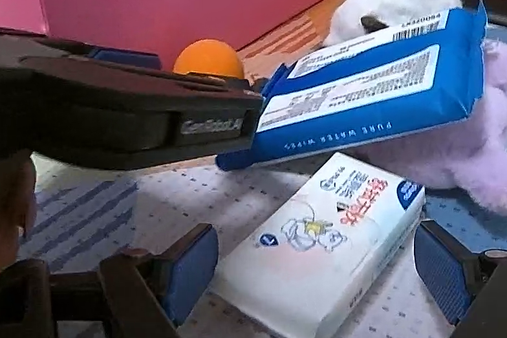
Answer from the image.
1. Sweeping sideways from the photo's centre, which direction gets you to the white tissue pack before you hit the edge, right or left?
Right.
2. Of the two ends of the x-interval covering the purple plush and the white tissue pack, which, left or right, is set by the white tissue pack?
Left.
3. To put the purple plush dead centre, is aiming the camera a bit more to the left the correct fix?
No.
